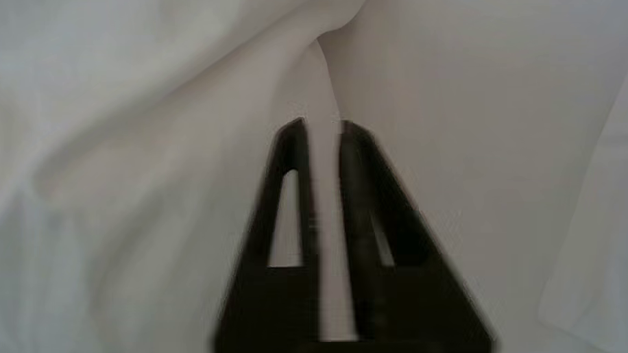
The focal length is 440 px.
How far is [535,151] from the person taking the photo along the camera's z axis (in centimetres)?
20.9

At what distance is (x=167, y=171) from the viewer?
15.4 centimetres

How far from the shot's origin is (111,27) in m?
0.16

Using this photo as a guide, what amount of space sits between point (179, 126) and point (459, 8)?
0.480 feet

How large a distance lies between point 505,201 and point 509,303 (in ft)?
0.15

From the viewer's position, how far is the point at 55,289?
0.539 ft

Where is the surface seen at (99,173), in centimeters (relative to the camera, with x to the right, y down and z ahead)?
(-7.7, -0.1, 15.4)

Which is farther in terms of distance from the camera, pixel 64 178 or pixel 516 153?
pixel 516 153

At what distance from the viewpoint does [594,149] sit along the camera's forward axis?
0.20m

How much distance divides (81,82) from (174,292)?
0.09 m

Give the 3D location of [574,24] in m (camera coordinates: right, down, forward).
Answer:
(0.119, -0.070, 0.205)

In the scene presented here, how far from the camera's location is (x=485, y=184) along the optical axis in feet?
0.70

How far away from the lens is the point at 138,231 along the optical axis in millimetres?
157

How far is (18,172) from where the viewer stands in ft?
0.52

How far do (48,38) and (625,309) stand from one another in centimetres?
25.3

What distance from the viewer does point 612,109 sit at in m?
0.20

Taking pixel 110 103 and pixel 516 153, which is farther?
pixel 516 153

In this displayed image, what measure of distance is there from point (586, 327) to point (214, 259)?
0.15 meters

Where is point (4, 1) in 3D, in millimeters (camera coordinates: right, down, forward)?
(-126, -71, 168)

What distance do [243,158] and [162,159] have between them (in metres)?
0.03
